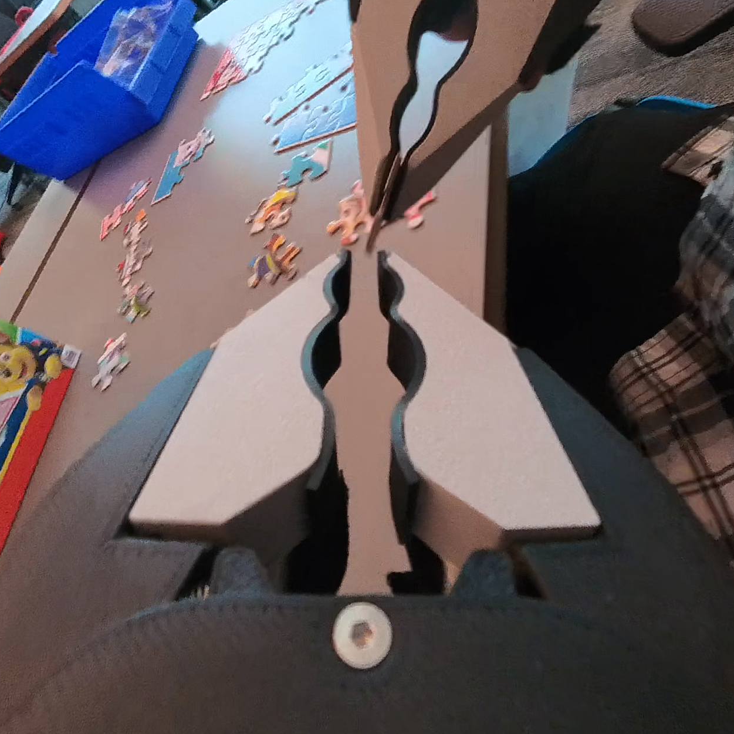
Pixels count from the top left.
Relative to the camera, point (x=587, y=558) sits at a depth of 6.4 centimetres.
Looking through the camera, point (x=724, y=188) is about 21.1 centimetres away.
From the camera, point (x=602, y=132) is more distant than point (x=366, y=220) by 7.2 centimetres.
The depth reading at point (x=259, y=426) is 8.0 centimetres.
